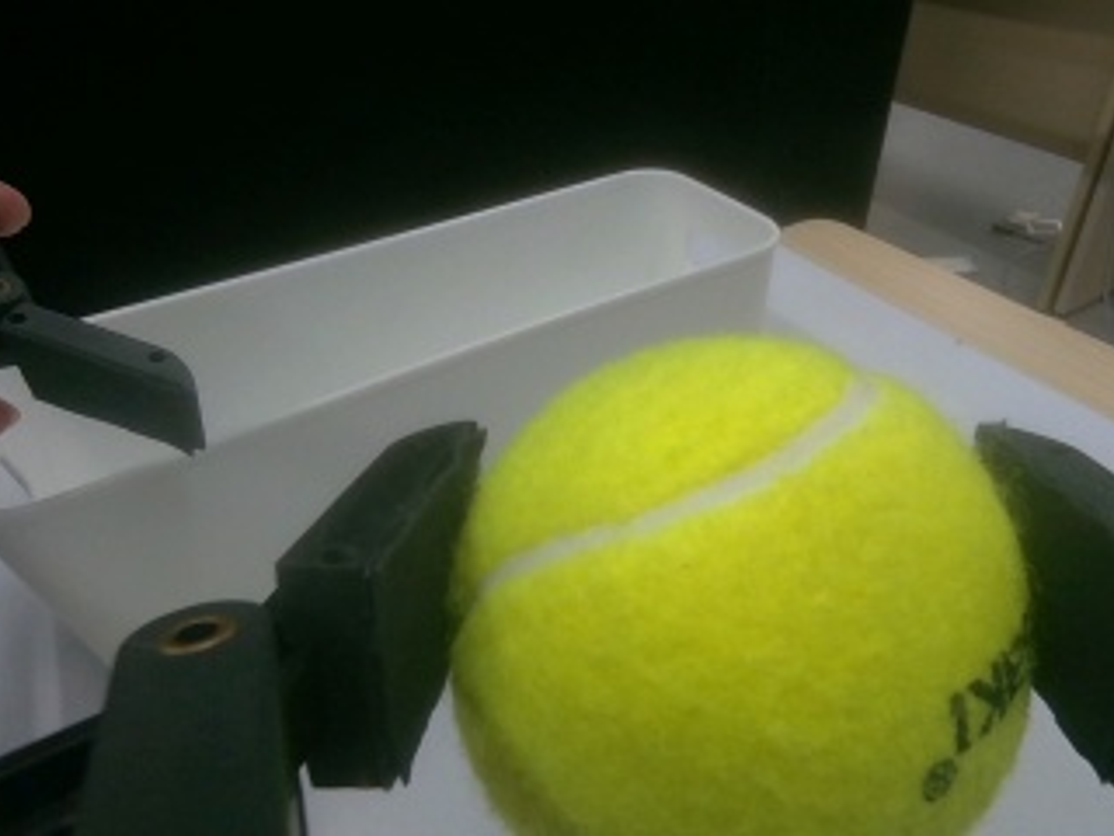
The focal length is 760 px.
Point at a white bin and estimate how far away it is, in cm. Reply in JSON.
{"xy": [419, 329], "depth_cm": 32.3}
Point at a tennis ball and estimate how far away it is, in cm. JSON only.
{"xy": [743, 576], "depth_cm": 5.4}
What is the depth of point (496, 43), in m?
0.94
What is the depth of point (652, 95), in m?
1.11
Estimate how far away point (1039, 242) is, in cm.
205.8
